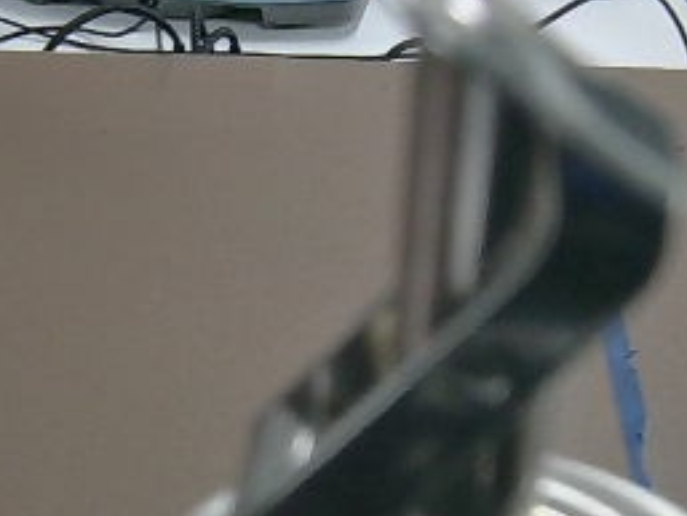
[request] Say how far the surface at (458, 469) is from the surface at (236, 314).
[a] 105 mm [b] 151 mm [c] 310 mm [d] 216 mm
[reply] [c]
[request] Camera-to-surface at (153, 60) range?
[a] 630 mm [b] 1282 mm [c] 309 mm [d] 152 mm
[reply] [a]
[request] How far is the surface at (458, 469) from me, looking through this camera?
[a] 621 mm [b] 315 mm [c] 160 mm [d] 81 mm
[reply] [c]
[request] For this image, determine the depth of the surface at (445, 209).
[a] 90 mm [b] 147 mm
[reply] [b]
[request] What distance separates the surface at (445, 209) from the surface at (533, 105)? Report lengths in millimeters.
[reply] 17 mm
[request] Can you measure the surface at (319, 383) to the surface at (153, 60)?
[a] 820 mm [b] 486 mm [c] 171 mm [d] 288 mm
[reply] [b]
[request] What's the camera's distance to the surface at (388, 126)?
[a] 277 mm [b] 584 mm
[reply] [b]
